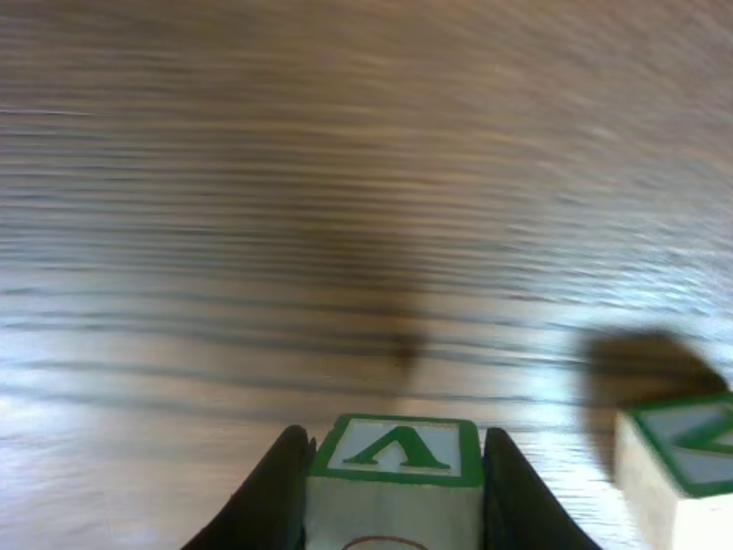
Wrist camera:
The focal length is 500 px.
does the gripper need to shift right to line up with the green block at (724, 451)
yes
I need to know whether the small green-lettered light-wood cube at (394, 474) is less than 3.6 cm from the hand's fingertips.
yes
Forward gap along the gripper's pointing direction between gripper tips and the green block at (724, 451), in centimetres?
0.9
